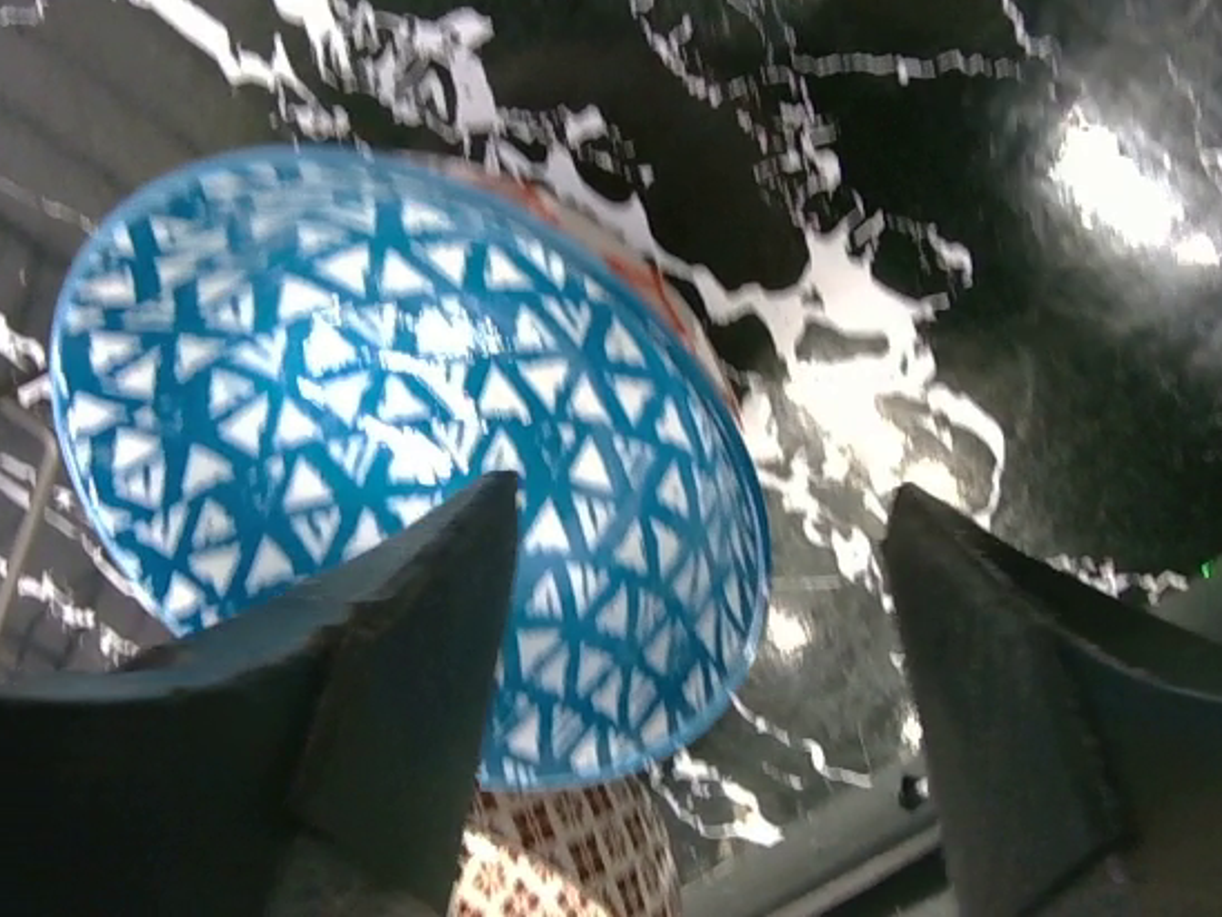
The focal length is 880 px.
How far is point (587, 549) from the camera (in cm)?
18.1
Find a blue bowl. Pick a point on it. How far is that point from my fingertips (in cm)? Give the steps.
Where the fingertips would meet: pixel (694, 505), depth ~ 14.9 cm
Blue bowl: pixel (404, 494), depth ~ 18.7 cm
Ahead = object depth - fingertip depth = 18.7 - 14.9 = 3.8 cm
Right of the fingertips ~ -6.2 cm
Down from the fingertips ~ 0.3 cm
Distance = sqrt(ahead**2 + right**2 + down**2) = sqrt(3.8**2 + (-6.2)**2 + 0.3**2) = 7.3 cm
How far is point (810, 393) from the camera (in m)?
0.176
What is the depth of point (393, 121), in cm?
16.6
